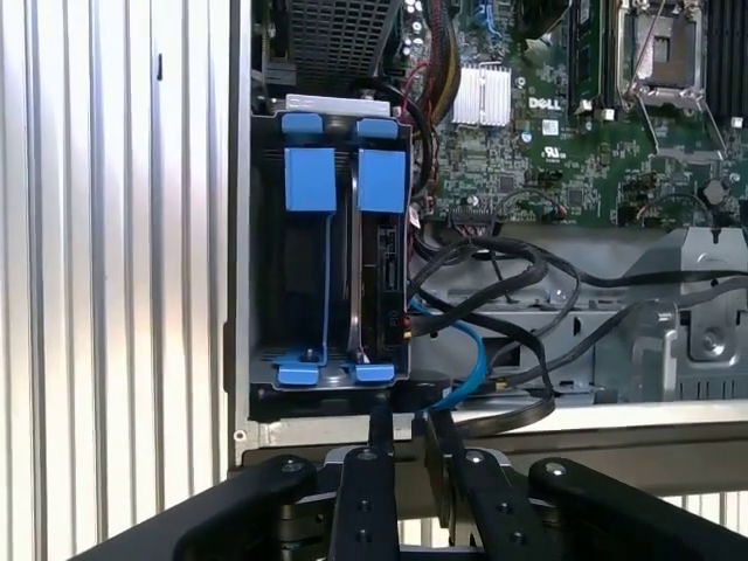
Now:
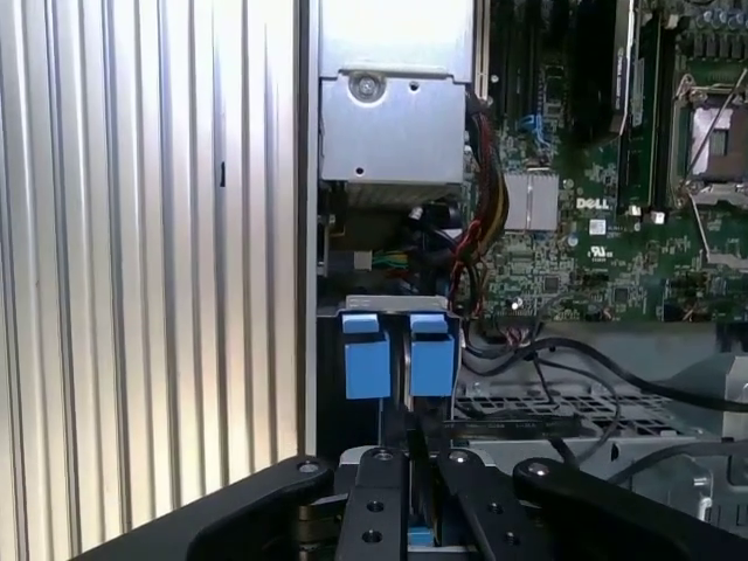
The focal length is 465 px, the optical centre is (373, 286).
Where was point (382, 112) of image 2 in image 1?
out of view
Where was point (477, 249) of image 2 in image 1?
[429, 113]
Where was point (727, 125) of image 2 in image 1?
[668, 33]
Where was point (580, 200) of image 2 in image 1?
[532, 99]
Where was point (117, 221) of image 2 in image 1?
[39, 109]
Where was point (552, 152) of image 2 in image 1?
[503, 50]
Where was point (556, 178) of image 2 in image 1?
[509, 74]
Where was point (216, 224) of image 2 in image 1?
[153, 119]
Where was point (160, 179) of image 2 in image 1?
[90, 66]
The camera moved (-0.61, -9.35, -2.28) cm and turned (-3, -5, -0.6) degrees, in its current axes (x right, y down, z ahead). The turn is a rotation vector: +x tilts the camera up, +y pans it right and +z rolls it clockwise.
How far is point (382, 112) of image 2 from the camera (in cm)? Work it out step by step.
Same point in image 1: out of view, so can't triangulate
Depth by eye ~ 19.8 cm
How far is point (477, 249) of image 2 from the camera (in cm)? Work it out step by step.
Same point in image 1: (429, 113)
Lens distortion: small
Without the rotation = (429, 113) rotated by (3, 5, 0.6) degrees = (474, 83)
Shift in y = 83 - 249 = -166 px
Pixels from centre = 83 - 286 = -203 px
Depth = (focal length * move down - pixels from centre * move ahead) / shift = (465 * (-9.35) - (-203) * (-2.28)) / (-166) = (-4347.75 - 462.84) / (-166) = -4810.59 / (-166) = 29.0 cm
